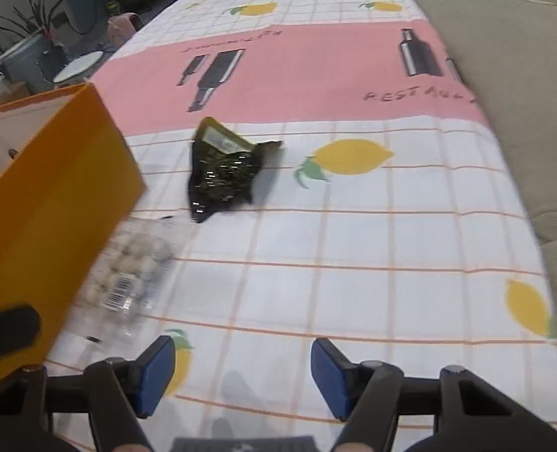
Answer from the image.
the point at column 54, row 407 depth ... 7.3 centimeters
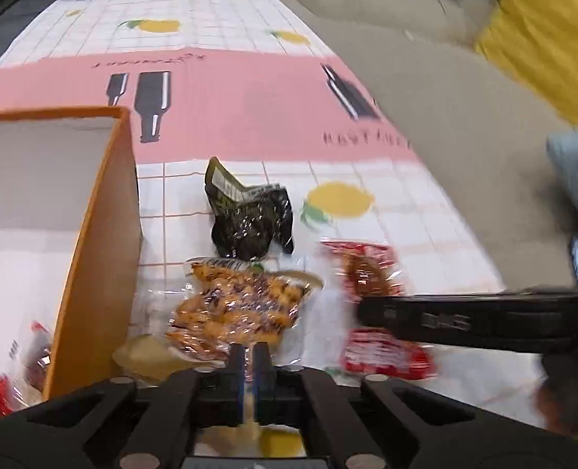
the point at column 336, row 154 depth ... 40.9 centimeters
